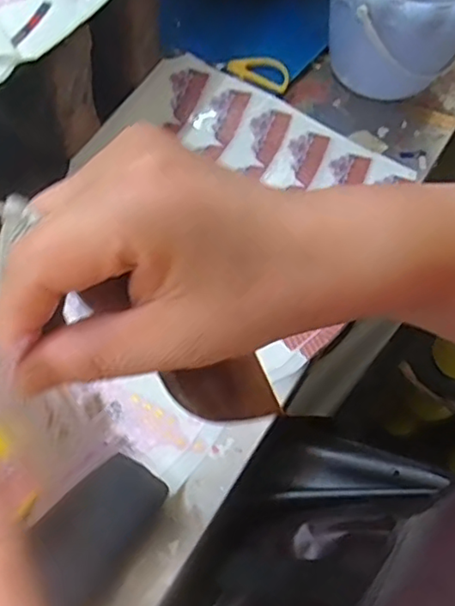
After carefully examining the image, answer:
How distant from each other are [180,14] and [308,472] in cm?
49.2

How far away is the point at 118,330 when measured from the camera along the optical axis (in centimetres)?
19.3

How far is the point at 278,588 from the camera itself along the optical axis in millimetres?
379

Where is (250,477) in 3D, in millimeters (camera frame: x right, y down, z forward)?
(20, 151, 505)

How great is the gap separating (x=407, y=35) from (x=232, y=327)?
0.428 meters

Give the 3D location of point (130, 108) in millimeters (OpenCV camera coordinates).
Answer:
(-94, -185, 602)

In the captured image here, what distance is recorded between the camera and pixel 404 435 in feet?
3.321

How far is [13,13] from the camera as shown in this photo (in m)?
0.458

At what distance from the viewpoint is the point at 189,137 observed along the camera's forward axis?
0.591m

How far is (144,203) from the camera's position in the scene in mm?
172

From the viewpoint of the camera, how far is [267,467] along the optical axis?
51.2cm

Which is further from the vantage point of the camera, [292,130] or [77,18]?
[292,130]

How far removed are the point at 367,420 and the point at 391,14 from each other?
2.206 ft

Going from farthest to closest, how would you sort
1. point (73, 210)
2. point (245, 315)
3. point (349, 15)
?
1. point (349, 15)
2. point (245, 315)
3. point (73, 210)

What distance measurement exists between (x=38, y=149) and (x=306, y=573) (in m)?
0.417

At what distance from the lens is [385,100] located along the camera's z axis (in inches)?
24.86

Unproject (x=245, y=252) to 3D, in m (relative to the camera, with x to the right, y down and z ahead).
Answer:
(0.005, -0.015, 0.187)

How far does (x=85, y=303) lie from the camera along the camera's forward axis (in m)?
0.187

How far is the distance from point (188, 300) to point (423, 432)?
90.4cm

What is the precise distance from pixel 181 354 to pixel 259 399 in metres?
0.067

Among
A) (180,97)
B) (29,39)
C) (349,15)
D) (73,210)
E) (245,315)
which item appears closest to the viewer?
(73,210)

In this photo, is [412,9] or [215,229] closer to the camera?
[215,229]

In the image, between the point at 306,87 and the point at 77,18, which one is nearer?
the point at 77,18
